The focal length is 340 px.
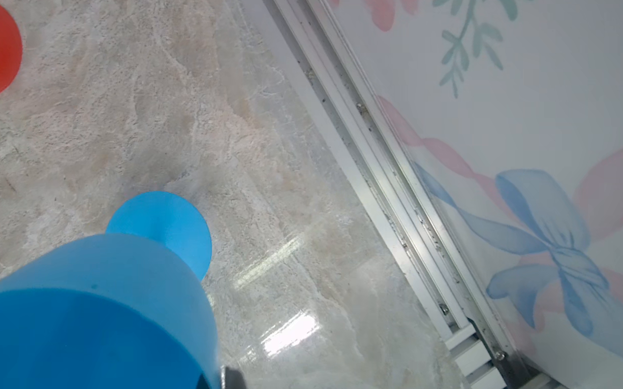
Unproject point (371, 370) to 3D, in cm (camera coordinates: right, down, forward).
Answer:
(4.8, 14.5, 32.4)

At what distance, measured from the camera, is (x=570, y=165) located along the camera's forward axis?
238 mm

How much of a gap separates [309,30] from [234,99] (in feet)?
0.366

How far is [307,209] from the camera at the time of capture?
0.298 metres

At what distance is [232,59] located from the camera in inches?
10.73

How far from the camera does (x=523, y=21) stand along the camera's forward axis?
20.9 cm

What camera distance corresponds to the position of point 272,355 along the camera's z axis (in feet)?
0.971

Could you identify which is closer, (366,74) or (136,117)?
(136,117)

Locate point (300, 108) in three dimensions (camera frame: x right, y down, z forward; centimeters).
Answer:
(-1.2, -6.7, 29.1)

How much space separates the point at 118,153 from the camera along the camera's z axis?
24.8cm

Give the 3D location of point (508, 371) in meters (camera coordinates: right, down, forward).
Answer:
(0.182, 0.160, 0.392)

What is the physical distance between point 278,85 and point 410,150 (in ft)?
0.490

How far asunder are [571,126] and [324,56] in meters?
0.191

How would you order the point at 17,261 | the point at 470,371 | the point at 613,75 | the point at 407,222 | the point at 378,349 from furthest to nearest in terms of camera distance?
the point at 470,371 > the point at 407,222 > the point at 378,349 > the point at 17,261 > the point at 613,75

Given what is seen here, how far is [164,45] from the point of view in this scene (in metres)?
0.255

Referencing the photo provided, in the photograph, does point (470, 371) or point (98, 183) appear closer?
point (98, 183)

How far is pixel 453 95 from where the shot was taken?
11.00 inches

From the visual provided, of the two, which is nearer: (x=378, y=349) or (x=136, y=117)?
(x=136, y=117)

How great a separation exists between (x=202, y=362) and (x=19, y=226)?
0.255 m

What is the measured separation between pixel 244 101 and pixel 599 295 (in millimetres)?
271

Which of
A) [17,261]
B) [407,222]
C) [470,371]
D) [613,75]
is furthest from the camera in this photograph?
[470,371]

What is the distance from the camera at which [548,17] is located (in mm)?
199

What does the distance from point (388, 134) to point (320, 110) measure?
83 millimetres
